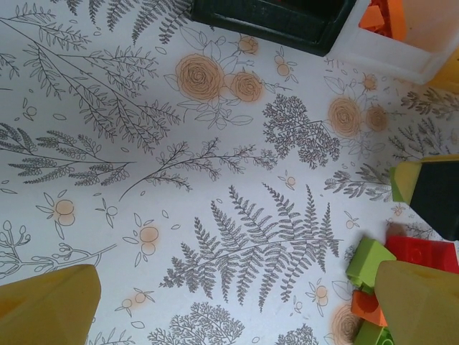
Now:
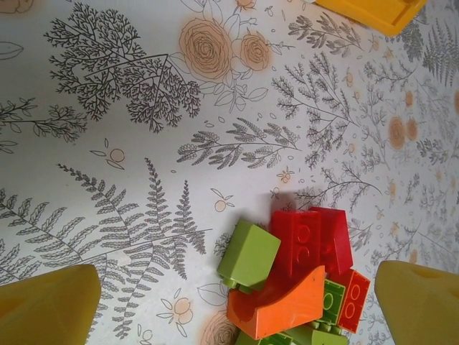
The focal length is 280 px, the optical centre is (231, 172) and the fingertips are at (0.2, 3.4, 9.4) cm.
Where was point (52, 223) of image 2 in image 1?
[256, 216]
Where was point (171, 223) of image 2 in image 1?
[318, 230]
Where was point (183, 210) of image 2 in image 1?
[326, 223]
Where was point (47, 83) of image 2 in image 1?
[261, 136]
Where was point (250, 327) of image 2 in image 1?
[374, 316]
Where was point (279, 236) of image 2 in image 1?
[395, 254]
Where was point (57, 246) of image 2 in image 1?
[257, 230]
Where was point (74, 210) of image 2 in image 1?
[267, 211]
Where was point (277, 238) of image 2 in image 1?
[393, 256]
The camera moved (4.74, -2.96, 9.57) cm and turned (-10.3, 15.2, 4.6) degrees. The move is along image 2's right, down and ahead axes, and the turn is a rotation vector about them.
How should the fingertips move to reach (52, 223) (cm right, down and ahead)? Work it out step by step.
Match in image 1: (256, 216)
Lens distortion: small
With the camera's turn undone = (256, 216) rotated by (10.3, -15.2, -4.6) degrees = (183, 166)
Parallax in x = 183 - 52 = 131 px
Pixels from centre = 183 - 231 = -48 px
Depth = (focal length * move right - pixels from centre * move ahead) / parallax = (280 * 4.74 - (-48) * 9.57) / 131 = (1327.2 - (-459.36)) / 131 = 1786.56 / 131 = 13.6 cm
Right of the camera = (x - centre x) * depth / focal length = (52 - 231) * 13.6 / 280 = -8.7 cm
Down from the camera = (y - centre y) * depth / focal length = (223 - 172) * 13.6 / 280 = 2.5 cm
Offset = (right, down, depth) - fingertips = (-8.7, 2.5, 13.6) - (0.2, 3.4, 9.4) = (-8.9, -0.9, 4.2) cm
Is that point where the fingertips would close? no
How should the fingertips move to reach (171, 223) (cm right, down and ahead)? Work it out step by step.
Match in image 1: (318, 230)
Lens distortion: small
With the camera's turn undone = (318, 230) rotated by (10.3, -15.2, -4.6) degrees = (242, 173)
Parallax in x = 242 - 171 = 71 px
Pixels from centre = 242 - 231 = 11 px
Depth = (focal length * move right - pixels from centre * move ahead) / parallax = (280 * 4.74 - 11 * 9.57) / 71 = (1327.2 - 105.27) / 71 = 1221.93 / 71 = 17.2 cm
Right of the camera = (x - centre x) * depth / focal length = (171 - 231) * 17.2 / 280 = -3.7 cm
Down from the camera = (y - centre y) * depth / focal length = (223 - 172) * 17.2 / 280 = 3.1 cm
Offset = (right, down, depth) - fingertips = (-3.7, 3.1, 17.2) - (0.2, 3.4, 9.4) = (-3.9, -0.3, 7.8) cm
Is that point where the fingertips would close? no
